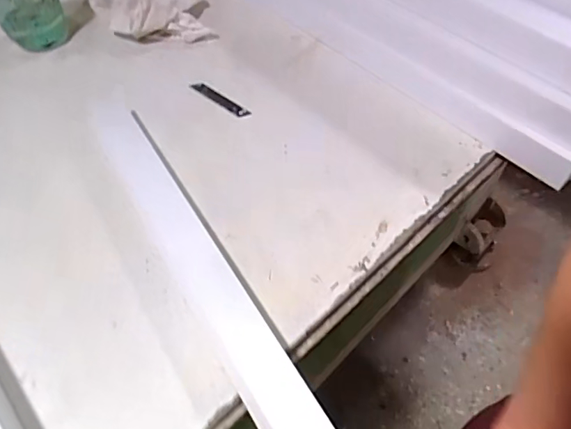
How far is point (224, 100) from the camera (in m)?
0.66
